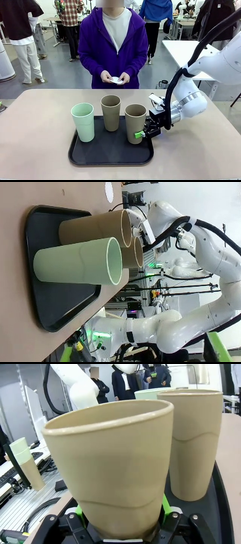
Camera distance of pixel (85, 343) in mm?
909 mm
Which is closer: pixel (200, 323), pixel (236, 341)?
Pixel (200, 323)
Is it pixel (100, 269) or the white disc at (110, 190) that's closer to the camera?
Pixel (100, 269)
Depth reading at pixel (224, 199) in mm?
3142 mm
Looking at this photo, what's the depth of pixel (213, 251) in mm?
785 mm
